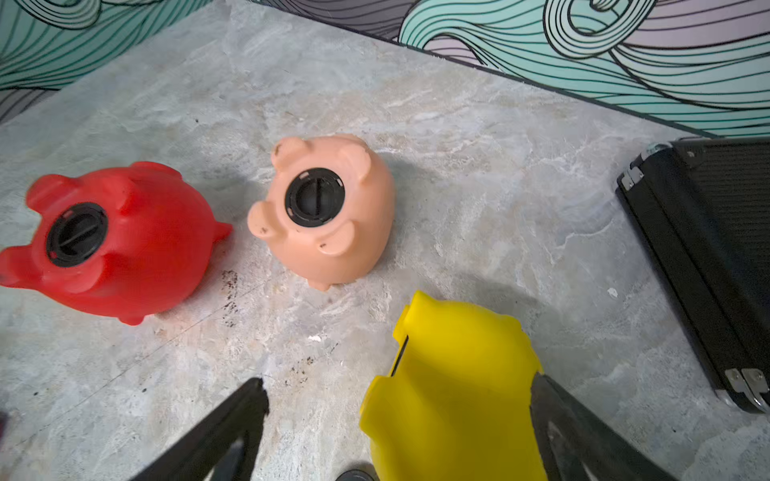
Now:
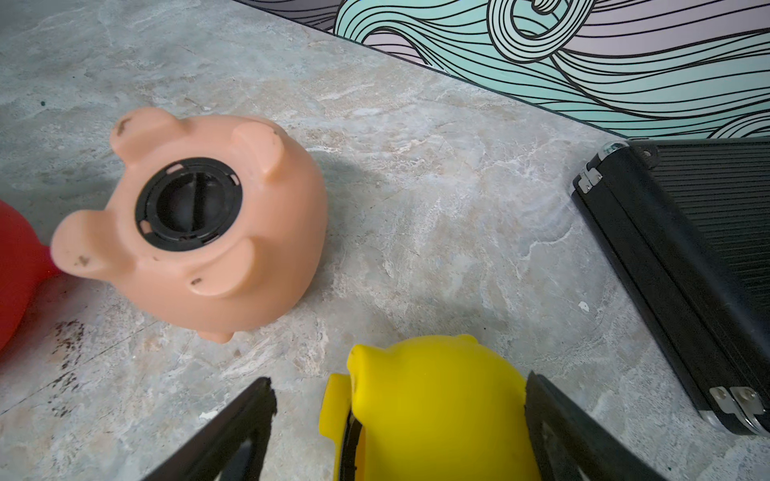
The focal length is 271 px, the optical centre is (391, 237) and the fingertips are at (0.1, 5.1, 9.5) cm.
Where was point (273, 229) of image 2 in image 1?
[363, 216]
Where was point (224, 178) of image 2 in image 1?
[333, 181]
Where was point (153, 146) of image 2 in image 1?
[293, 161]
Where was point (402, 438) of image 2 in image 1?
[440, 362]
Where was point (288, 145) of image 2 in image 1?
[373, 158]
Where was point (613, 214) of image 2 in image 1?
[651, 211]
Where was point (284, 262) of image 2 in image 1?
[368, 239]
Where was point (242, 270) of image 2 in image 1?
[348, 240]
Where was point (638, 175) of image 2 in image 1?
[677, 175]
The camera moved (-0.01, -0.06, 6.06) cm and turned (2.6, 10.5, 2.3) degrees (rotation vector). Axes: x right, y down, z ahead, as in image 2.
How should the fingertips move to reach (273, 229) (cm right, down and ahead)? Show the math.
Same point in image 1: (363, 216)
Lens distortion: small
With the camera's turn undone = (363, 216) rotated by (-2.6, -10.5, -2.3) degrees = (311, 230)
Disparity in x = 311 - 273 = 38 px
Pixels from centre = 311 - 391 = -80 px
Depth = (focal length · move right - pixels from centre · move ahead) / disparity = (271 · (-0.01) - (-80) · 6.06) / 38 = (-2.71 - (-484.8)) / 38 = 482.09 / 38 = 12.7 cm
Right of the camera = (x - centre x) · depth / focal length = (273 - 391) · 12.7 / 271 = -5.5 cm
Down from the camera = (y - centre y) · depth / focal length = (229 - 237) · 12.7 / 271 = -0.4 cm
From the fingertips = (right, down, depth) - fingertips = (-5.5, -0.4, 12.7) - (0.1, 5.1, 9.5) = (-5.6, -5.5, 3.2) cm
Would the fingertips close on that exact spot? no
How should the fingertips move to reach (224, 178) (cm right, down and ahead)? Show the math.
Same point in image 1: (333, 181)
Lens distortion: small
With the camera's turn undone = (333, 181) rotated by (-2.6, -10.5, -2.3) degrees = (277, 194)
Disparity in x = 277 - 224 = 53 px
Pixels from centre = 277 - 391 = -114 px
Depth = (focal length · move right - pixels from centre · move ahead) / disparity = (271 · (-0.01) - (-114) · 6.06) / 53 = (-2.71 - (-690.84)) / 53 = 688.13 / 53 = 13.0 cm
Right of the camera ≈ -8.0 cm
Down from the camera ≈ -2.6 cm
From the fingertips = (right, down, depth) - fingertips = (-8.0, -2.6, 13.0) - (0.1, 5.1, 9.5) = (-8.1, -7.7, 3.5) cm
Would the fingertips close on that exact spot? no
